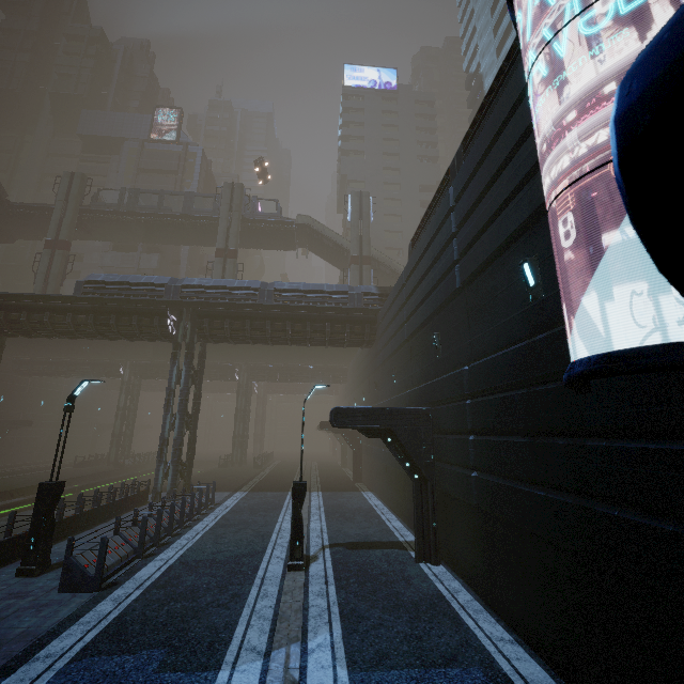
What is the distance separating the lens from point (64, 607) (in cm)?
808

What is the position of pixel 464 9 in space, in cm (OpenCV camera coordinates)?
(1645, -4475, 4597)

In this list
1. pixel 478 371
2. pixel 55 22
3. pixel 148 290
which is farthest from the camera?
pixel 55 22

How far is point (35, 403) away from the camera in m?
43.5

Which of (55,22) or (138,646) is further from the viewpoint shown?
(55,22)

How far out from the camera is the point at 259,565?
10711 millimetres

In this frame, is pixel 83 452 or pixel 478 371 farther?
pixel 83 452

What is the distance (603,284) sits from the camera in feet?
17.4

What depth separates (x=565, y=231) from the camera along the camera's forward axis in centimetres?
615

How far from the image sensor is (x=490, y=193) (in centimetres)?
851

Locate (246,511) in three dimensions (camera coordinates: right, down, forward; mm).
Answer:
(-5008, 8869, 17906)

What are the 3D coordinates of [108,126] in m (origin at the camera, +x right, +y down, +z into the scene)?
(-38.92, -35.89, 57.00)

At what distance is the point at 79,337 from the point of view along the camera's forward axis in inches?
924

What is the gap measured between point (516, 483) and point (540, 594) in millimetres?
1967

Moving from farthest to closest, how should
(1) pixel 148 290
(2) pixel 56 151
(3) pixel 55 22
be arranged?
1. (3) pixel 55 22
2. (2) pixel 56 151
3. (1) pixel 148 290

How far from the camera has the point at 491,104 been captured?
946 cm

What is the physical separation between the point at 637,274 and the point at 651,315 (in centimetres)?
78

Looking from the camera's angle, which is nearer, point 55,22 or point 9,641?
point 9,641

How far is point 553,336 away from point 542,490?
286cm

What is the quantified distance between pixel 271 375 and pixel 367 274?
17.1 m

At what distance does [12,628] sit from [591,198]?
1395 cm

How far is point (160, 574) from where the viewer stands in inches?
393

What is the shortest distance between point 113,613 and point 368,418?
8173mm
